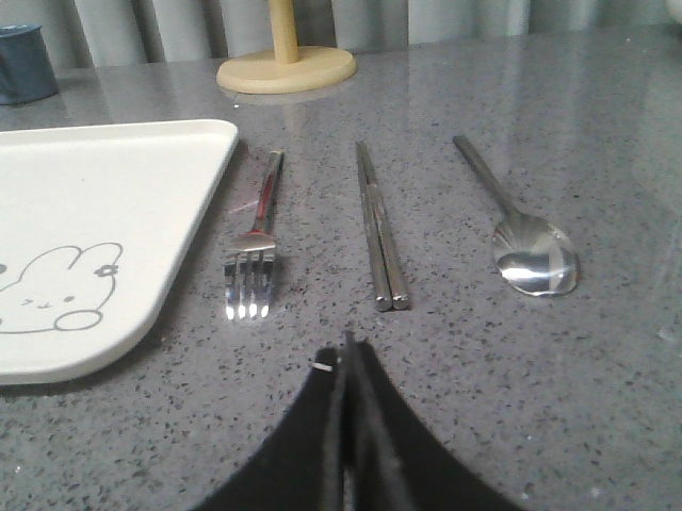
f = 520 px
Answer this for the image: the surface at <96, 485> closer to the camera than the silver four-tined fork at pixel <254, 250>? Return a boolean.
true
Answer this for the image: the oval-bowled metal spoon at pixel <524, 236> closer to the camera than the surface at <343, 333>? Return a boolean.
false
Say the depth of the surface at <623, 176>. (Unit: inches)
12.3 inches
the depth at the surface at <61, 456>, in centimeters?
17.5 centimeters
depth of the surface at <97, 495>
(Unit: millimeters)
162 millimeters
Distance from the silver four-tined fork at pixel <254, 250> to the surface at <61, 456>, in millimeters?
112 millimeters
